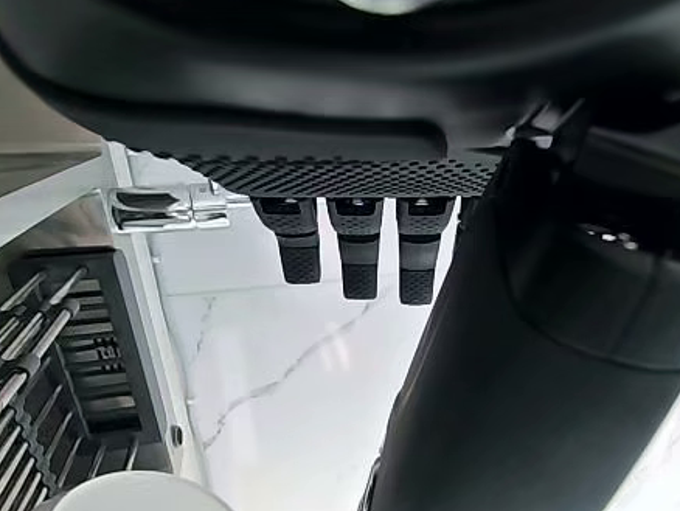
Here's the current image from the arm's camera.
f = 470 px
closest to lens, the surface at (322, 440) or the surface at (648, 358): surface at (648, 358)
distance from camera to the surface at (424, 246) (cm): 17.8
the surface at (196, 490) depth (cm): 39.1
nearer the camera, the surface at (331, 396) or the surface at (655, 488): surface at (331, 396)
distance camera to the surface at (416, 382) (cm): 7.8
